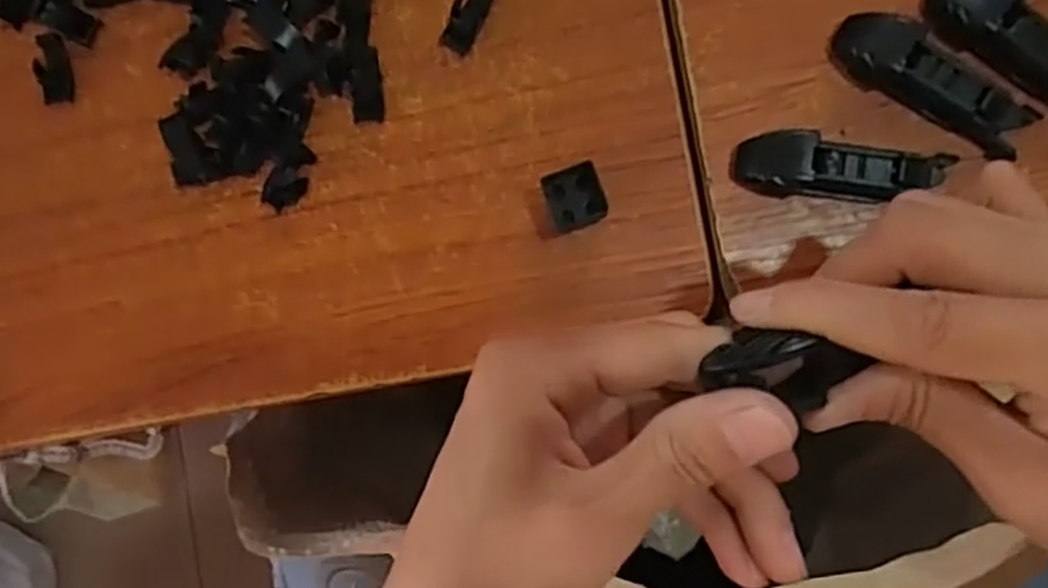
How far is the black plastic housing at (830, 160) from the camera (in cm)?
28.3
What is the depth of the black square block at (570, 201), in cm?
29.1
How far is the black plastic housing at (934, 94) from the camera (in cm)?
28.0
